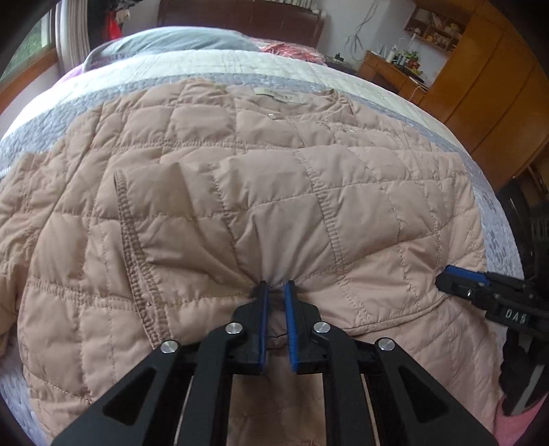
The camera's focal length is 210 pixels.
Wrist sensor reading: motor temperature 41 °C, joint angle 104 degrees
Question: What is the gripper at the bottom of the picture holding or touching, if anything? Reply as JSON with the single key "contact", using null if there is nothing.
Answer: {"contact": "beige quilted jacket"}

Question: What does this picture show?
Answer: A robot gripper with blue-tipped black fingers reaches down to a beige quilted jacket spread on a bed, with a second gripper at the right.

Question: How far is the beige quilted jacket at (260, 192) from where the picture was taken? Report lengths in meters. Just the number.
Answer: 0.119

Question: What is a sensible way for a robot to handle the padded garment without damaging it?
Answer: Pinch the fabric gently and lift slowly

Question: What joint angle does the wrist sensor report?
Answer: 104 degrees

